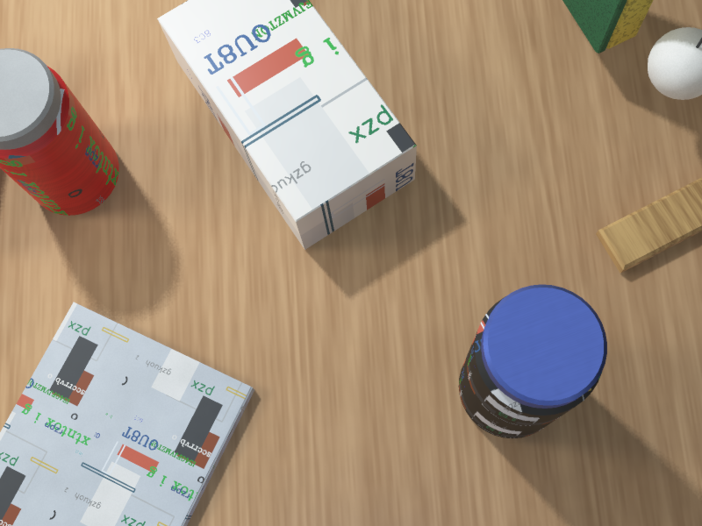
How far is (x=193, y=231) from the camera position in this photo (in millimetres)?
619

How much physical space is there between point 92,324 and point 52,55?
0.204 meters

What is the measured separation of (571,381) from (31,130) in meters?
0.315

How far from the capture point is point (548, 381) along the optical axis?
435 mm

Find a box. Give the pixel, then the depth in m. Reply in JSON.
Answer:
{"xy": [293, 108], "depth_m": 0.575}

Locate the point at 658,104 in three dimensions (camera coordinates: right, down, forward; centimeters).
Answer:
(20.8, -10.7, 62.9)

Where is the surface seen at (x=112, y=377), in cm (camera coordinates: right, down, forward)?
(-14.9, 7.2, 58.4)

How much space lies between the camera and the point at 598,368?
17.14 inches

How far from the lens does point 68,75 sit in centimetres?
65.5

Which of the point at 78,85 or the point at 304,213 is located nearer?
the point at 304,213

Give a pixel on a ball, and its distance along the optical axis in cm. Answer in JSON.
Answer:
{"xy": [677, 64], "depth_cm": 54.3}

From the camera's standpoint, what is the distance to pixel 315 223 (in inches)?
22.76

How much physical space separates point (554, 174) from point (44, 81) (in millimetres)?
325

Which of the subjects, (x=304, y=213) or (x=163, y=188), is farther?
(x=163, y=188)

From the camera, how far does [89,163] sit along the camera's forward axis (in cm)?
57.7

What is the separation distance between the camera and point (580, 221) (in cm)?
60.9

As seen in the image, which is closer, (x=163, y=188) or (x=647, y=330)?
(x=647, y=330)

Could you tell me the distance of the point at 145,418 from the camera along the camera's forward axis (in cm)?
57.6

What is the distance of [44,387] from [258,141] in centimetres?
20.5

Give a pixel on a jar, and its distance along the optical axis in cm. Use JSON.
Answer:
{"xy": [532, 360], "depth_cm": 43.8}
